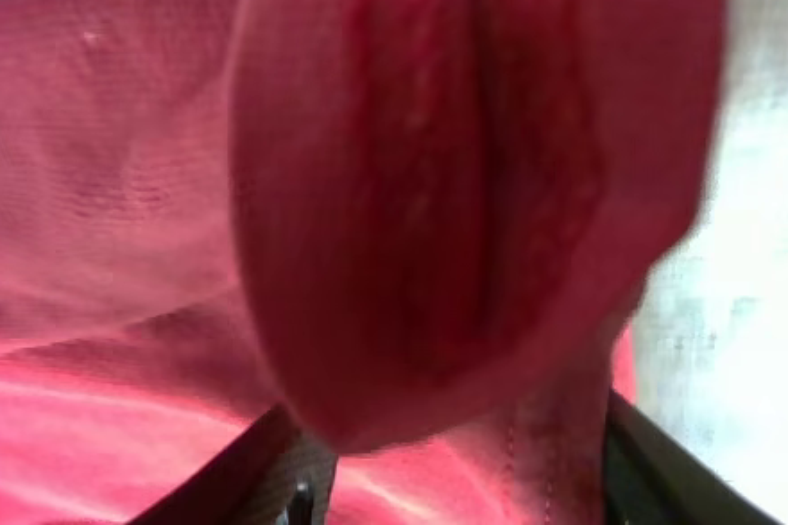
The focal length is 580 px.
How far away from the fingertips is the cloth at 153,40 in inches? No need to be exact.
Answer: 3
